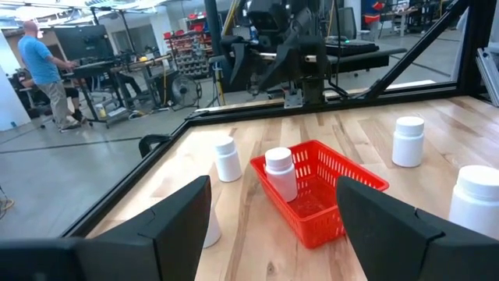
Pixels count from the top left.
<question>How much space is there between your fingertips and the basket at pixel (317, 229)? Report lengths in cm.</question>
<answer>17.3</answer>
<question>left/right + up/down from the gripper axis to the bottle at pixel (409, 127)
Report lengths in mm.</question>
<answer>216 to the right and 47 down</answer>
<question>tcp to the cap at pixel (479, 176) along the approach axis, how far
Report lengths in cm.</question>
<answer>11.5</answer>
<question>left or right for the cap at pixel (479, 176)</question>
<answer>right</answer>
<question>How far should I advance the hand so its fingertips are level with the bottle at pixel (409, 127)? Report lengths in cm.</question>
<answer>25.1</answer>
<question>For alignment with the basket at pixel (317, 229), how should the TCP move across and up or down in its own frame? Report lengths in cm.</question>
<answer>5.7 to the right and 11.5 down</answer>
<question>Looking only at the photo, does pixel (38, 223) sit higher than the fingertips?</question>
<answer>no</answer>
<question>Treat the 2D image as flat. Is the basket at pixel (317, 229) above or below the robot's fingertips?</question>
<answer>below</answer>
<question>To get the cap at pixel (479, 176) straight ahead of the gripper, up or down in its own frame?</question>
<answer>down</answer>
